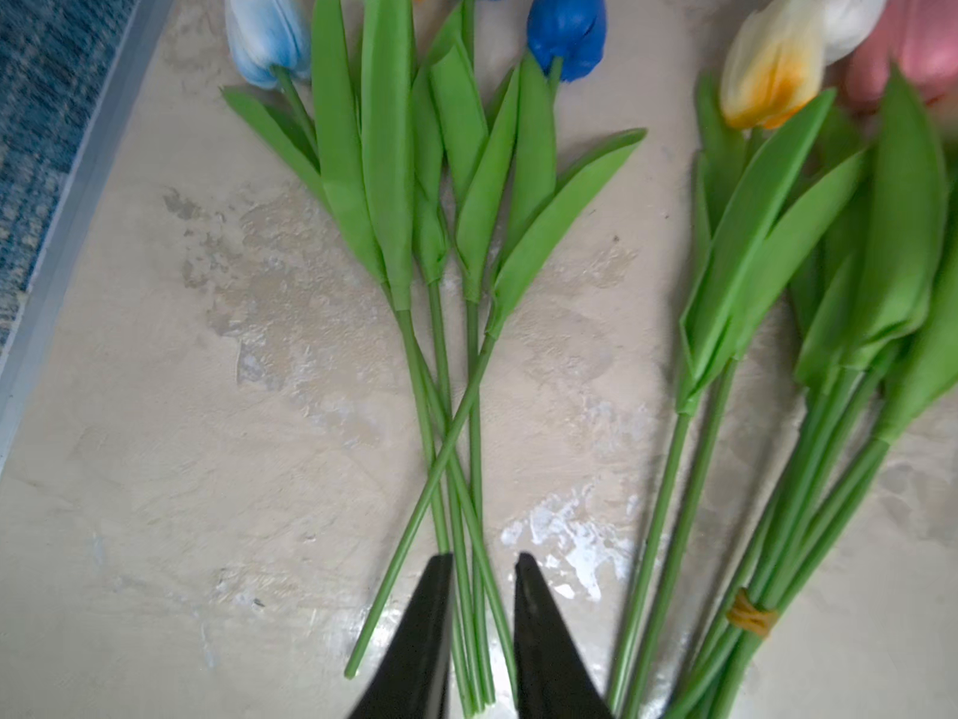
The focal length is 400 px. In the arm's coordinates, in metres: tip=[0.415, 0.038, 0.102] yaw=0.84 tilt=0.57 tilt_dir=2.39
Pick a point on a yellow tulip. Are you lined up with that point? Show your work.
Yellow tulip: pixel (773, 66)
Where the gripper would land: (475, 492)
Gap right in the image: about 0.110 m
Gap up in the image: about 0.152 m
Image right, in the arm's axes = (cos(yaw), sin(yaw)) = (cos(0.84), sin(0.84)) = (0.667, 0.745)
Image up, in the arm's axes = (-sin(yaw), cos(yaw)) = (-0.745, 0.667)
Move = gap right * image right + gap up * image up = 0.110 * (0.667, 0.745) + 0.152 * (-0.745, 0.667) = (-0.040, 0.183) m
Goal = tip + move = (0.415, 0.038) + (-0.040, 0.183) = (0.375, 0.221) m
Length of the move = sqrt((-0.040)^2 + 0.183^2) = 0.187 m
Lined up (within 0.02 m)? 0.187 >= 0.02, so no
